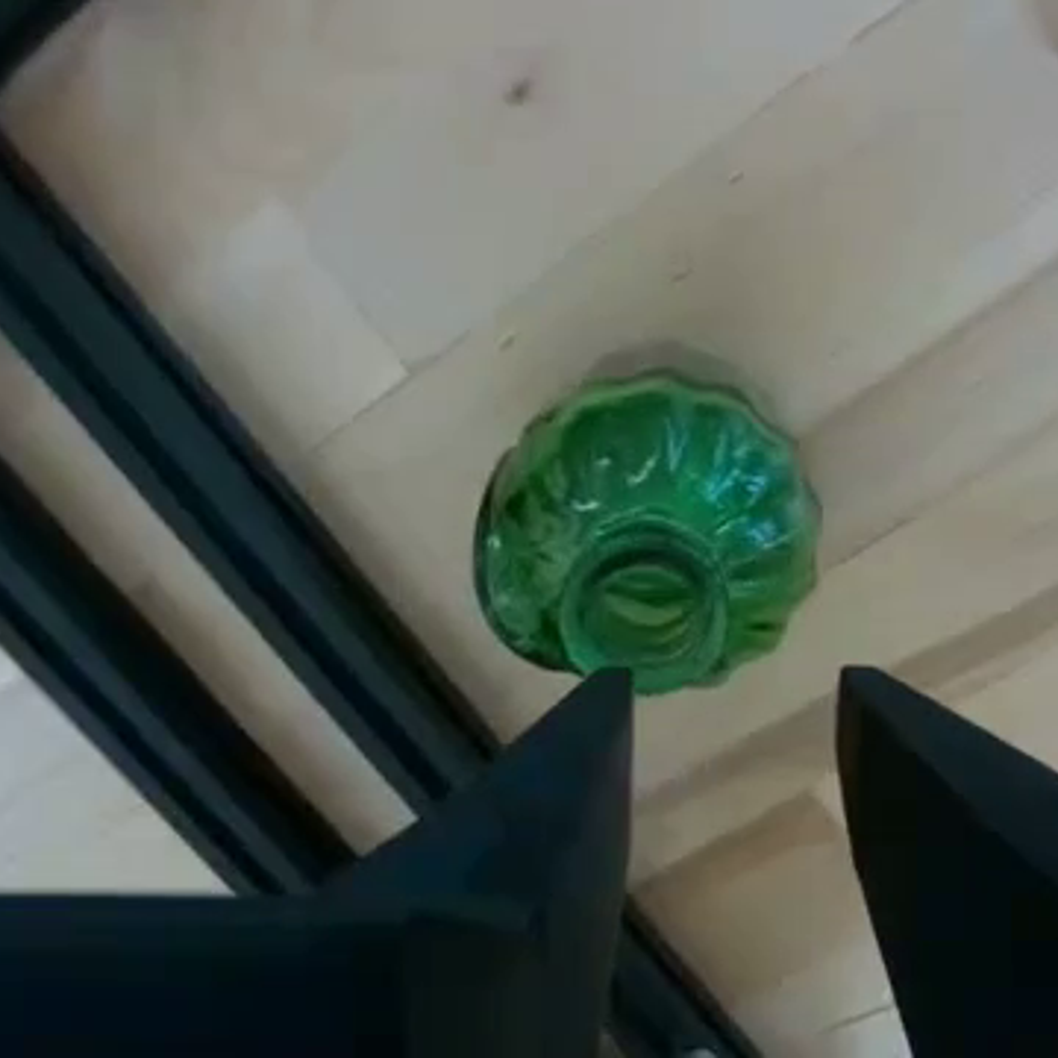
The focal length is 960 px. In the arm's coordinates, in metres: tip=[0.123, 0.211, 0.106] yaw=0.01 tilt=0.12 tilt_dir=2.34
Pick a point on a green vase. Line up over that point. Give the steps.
Green vase: pixel (645, 548)
Going straight down, the gripper lands at: (730, 562)
Offset right in the image ≈ -0.015 m
Offset up in the image ≈ 0.003 m
Image right, in the arm's axes = (cos(yaw), sin(yaw)) = (cos(0.01), sin(0.01)) = (1.000, 0.010)
Image up, in the arm's axes = (-sin(yaw), cos(yaw)) = (-0.010, 1.000)
Move = offset right × image right + offset up × image up = -0.015 × (1.000, 0.010) + 0.003 × (-0.010, 1.000) = (-0.015, 0.003) m
Target = tip + move = (0.123, 0.211) + (-0.015, 0.003) = (0.108, 0.214) m
Distance to move = √((-0.015)² + 0.003²) = 0.015 m
Lined up before the move (within 0.02 m)? 0.015 < 0.02, so yes
